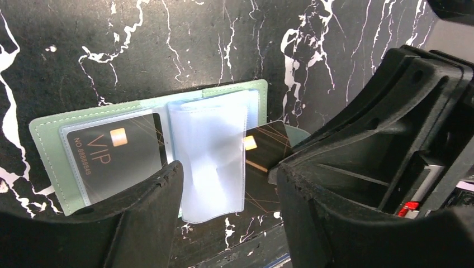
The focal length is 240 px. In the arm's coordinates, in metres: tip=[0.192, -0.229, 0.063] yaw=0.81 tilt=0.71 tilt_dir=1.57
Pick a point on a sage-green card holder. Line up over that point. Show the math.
Sage-green card holder: pixel (48, 127)
Where the gripper would land: (206, 146)
Offset right in the image ≈ -0.089 m
Offset up in the image ≈ 0.027 m
Image right, in the arm's axes = (cos(yaw), sin(yaw)) = (cos(0.81), sin(0.81)) = (0.689, 0.724)
Image up, in the arm's axes = (-sin(yaw), cos(yaw)) = (-0.724, 0.689)
Move = offset right * image right + offset up * image up = -0.089 * (0.689, 0.724) + 0.027 * (-0.724, 0.689) = (-0.081, -0.046) m
New position = tip + move = (0.192, -0.229) + (-0.081, -0.046) = (0.111, -0.275) m
Length of the move = sqrt((-0.081)^2 + (-0.046)^2) = 0.093 m
Lined up before the move (within 0.02 m)? 0.093 >= 0.02, so no
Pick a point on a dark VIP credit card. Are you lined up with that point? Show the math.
Dark VIP credit card: pixel (117, 148)
Where the gripper would land: (206, 146)
Offset right in the image ≈ -0.056 m
Offset up in the image ≈ 0.005 m
Image right, in the arm's axes = (cos(yaw), sin(yaw)) = (cos(0.81), sin(0.81)) = (0.689, 0.724)
Image up, in the arm's axes = (-sin(yaw), cos(yaw)) = (-0.724, 0.689)
Move = offset right * image right + offset up * image up = -0.056 * (0.689, 0.724) + 0.005 * (-0.724, 0.689) = (-0.042, -0.037) m
New position = tip + move = (0.192, -0.229) + (-0.042, -0.037) = (0.150, -0.266) m
Length of the move = sqrt((-0.042)^2 + (-0.037)^2) = 0.056 m
Lined up (within 0.02 m)? 0.056 >= 0.02, so no
